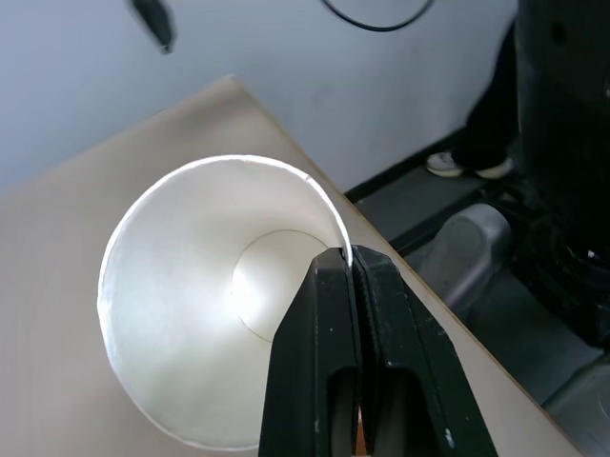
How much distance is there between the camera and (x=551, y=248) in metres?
0.401

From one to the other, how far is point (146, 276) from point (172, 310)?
0.017 meters

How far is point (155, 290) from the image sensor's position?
4.81 inches

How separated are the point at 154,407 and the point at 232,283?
65 millimetres

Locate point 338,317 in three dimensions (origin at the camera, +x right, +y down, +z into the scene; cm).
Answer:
(0.6, 1.5, 6.6)

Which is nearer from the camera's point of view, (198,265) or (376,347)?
(376,347)

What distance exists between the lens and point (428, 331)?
6.5 cm

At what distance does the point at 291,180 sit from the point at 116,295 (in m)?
0.061

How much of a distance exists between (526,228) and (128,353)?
467 millimetres

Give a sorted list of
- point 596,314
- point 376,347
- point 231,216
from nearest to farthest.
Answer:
point 376,347
point 231,216
point 596,314

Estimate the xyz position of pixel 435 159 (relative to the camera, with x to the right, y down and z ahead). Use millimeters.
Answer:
(458, -254, 1328)

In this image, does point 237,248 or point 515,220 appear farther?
point 515,220

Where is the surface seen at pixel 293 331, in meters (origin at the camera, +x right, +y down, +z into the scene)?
(-0.002, 0.018, 0.067)

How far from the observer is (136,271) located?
114 millimetres

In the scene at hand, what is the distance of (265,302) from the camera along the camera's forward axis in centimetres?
15.7

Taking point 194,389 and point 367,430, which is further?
point 194,389

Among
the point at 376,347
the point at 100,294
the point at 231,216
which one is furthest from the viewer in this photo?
the point at 231,216

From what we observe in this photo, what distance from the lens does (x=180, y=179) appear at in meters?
0.105

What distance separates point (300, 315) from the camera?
6.9cm

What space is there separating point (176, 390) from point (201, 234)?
52 millimetres

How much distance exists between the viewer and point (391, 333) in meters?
0.063

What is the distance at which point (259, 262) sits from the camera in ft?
0.517
